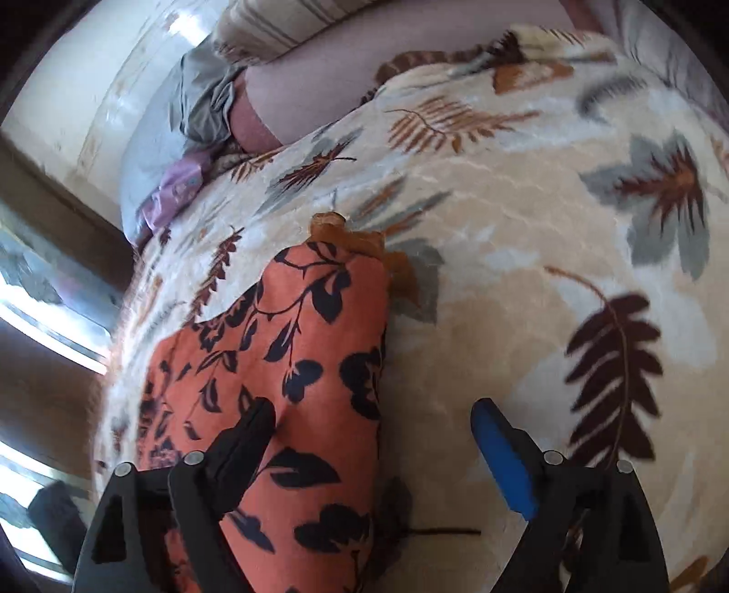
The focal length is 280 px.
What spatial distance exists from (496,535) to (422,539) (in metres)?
0.034

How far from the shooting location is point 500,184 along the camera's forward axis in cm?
17.2

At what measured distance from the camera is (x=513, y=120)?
7.72 inches

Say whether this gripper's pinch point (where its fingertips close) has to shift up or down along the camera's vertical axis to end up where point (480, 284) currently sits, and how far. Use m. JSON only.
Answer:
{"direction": "up", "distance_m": 0.056}

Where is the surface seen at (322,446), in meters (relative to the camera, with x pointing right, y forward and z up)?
(-0.019, 0.100, -0.049)

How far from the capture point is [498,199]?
0.169 m

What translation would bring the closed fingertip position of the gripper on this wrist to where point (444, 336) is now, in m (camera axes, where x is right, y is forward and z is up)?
(0.037, 0.013, 0.028)

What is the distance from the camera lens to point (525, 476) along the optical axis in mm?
62

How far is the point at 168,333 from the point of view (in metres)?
0.313

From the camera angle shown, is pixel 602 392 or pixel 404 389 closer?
pixel 602 392

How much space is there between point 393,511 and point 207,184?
656 millimetres

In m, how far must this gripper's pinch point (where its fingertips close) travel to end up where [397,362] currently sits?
0.027

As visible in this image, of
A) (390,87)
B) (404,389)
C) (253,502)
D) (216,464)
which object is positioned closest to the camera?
(216,464)

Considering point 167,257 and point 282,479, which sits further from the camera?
point 167,257

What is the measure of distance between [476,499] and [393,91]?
1.564ft

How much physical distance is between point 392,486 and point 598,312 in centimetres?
13.3

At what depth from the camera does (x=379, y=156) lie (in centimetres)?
25.4

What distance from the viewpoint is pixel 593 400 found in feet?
0.302

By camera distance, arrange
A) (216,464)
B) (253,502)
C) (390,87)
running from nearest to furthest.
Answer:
(216,464), (253,502), (390,87)

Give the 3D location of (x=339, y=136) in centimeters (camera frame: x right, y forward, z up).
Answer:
(-4.3, 32.8, 25.4)

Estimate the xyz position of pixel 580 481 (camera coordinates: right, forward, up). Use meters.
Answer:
(0.060, 0.053, -0.046)

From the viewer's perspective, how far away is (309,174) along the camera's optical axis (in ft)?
1.016

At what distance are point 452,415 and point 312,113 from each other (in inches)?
20.16

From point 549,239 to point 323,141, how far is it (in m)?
0.347

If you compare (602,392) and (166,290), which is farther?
(166,290)

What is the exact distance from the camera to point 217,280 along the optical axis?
29.7cm

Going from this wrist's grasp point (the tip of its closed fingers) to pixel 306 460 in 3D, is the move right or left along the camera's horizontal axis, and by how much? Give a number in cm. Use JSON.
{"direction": "left", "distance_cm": 2.6}
